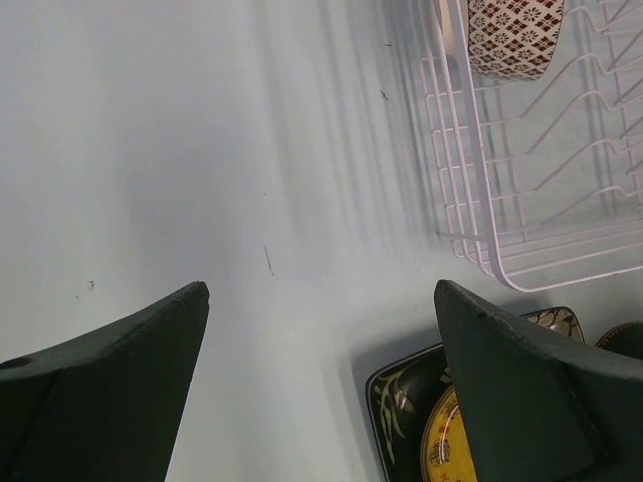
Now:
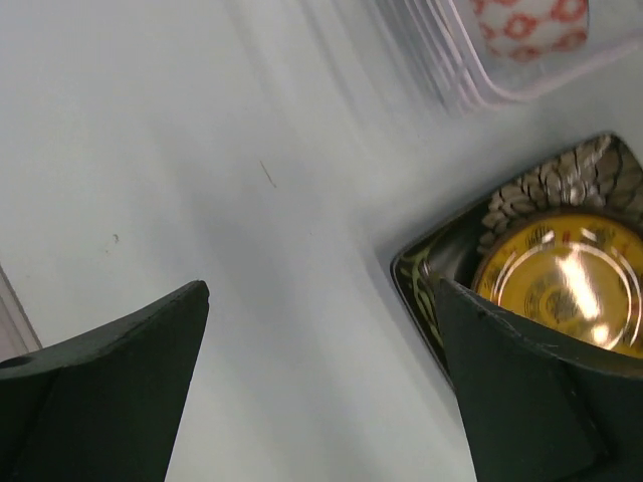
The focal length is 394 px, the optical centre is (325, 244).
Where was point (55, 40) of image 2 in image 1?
[81, 66]
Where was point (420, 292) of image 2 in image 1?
[385, 409]
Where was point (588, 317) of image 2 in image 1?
hidden
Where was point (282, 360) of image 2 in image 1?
[236, 446]
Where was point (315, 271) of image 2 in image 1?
[291, 365]
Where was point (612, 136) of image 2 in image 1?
[569, 311]
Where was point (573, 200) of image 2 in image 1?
hidden
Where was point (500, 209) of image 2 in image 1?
hidden
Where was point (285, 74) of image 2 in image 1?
[310, 172]
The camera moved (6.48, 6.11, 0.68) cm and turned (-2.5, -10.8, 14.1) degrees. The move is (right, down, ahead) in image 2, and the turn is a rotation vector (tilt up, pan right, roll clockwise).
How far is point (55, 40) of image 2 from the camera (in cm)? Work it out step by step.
Match in image 1: (81, 66)
Lens distortion: small
Without the rotation = (81, 66) rotated by (2.5, 10.8, -14.1) degrees = (137, 115)
Parallax in x = 137 - 55 = 82 px
Pixels from centre = 137 - 325 = -188 px
Depth = (focal length × move right - pixels from centre × move ahead) / parallax = (394 × 6.48 - (-188) × 0.68) / 82 = (2553.12 - (-127.84)) / 82 = 2680.96 / 82 = 32.7 cm
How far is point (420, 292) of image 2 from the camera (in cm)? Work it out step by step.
Match in image 1: (385, 409)
Lens distortion: small
Without the rotation = (385, 409) rotated by (2.5, 10.8, -14.1) degrees = (501, 369)
Parallax in x = 501 - 420 = 81 px
Pixels from centre = 501 - 325 = 176 px
Depth = (focal length × move right - pixels from centre × move ahead) / parallax = (394 × 6.48 - 176 × 0.68) / 81 = (2553.12 - 119.68) / 81 = 2433.44 / 81 = 30.0 cm
